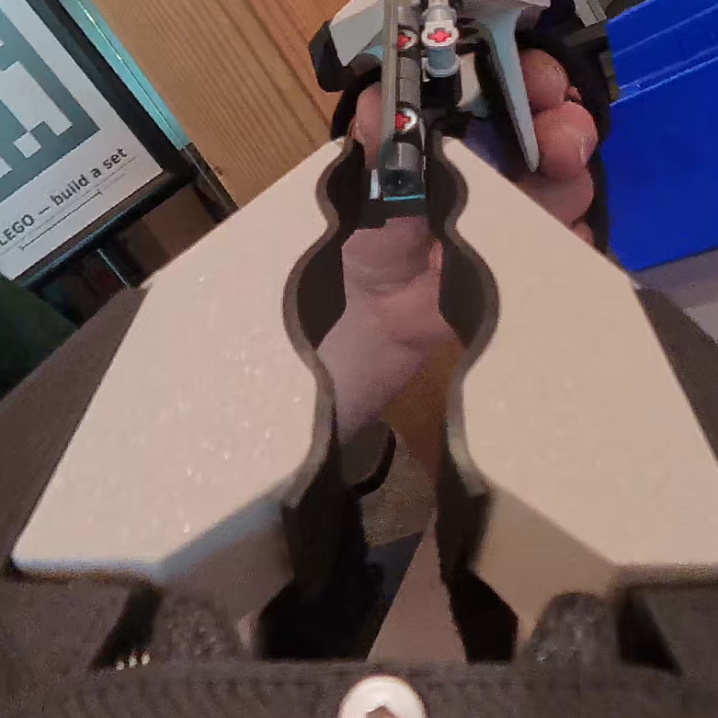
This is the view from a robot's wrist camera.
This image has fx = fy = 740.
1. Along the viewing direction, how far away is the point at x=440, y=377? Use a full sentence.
Relative to the camera, the point at x=440, y=377 sits at a depth of 71.3 centimeters.
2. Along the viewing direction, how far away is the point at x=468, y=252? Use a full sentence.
Relative to the camera, the point at x=468, y=252 sits at a depth of 10.0 centimeters.
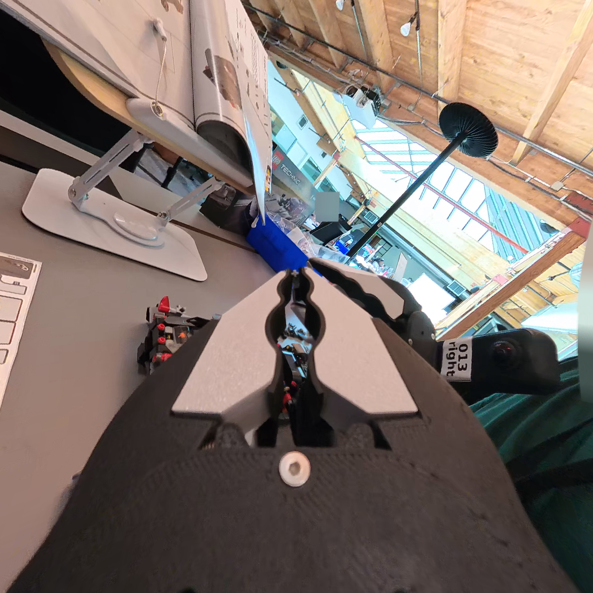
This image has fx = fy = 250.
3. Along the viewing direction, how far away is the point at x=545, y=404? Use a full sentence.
Relative to the camera, the point at x=545, y=404 sits at a depth of 24.0 centimeters.
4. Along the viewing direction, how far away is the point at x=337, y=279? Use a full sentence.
Relative to the camera, the point at x=337, y=279 sits at a depth of 18.6 centimeters.
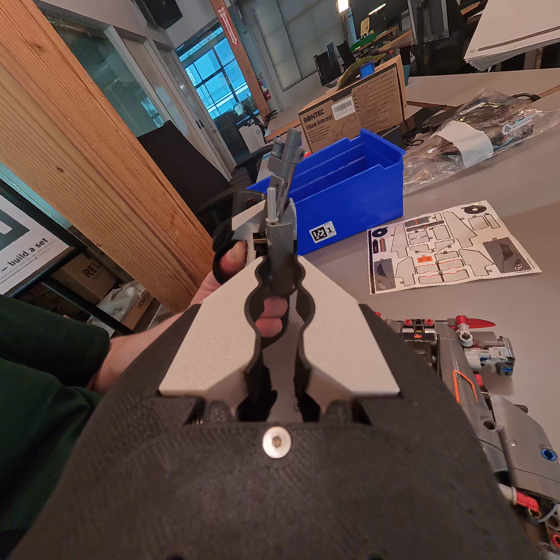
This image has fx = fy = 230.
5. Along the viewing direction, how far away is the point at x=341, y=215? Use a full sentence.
Relative to the camera, the point at x=341, y=215 sits at a depth of 37.9 centimeters.
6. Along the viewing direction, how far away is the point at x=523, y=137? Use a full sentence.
Relative to the camera, the point at x=523, y=137 sits at a depth of 36.0 centimeters.
